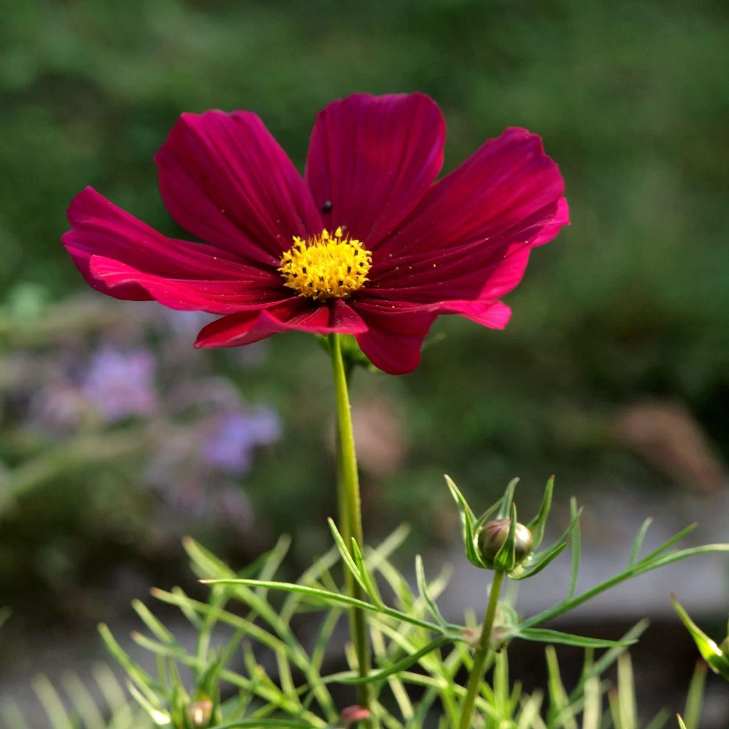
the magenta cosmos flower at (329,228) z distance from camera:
0.24 m
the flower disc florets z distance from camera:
0.23 m
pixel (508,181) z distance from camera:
0.22 m
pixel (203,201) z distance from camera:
0.23 m
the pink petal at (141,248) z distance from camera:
0.22 m
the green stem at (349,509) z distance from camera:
0.20 m
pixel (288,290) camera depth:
0.23 m
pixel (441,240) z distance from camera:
0.23 m
